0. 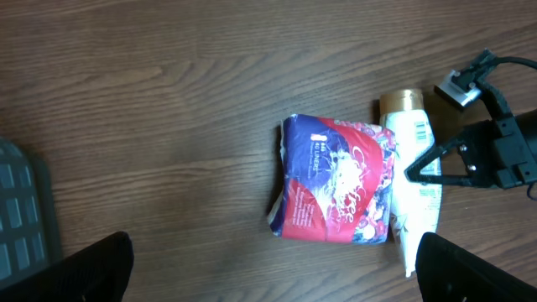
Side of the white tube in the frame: right.
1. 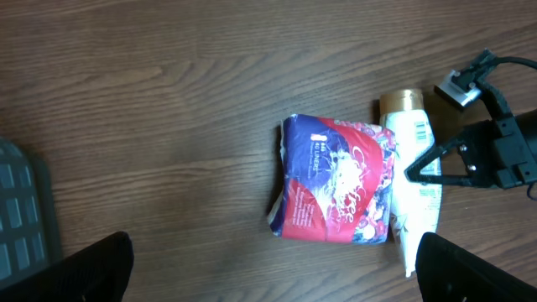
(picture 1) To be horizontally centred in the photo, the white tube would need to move left.
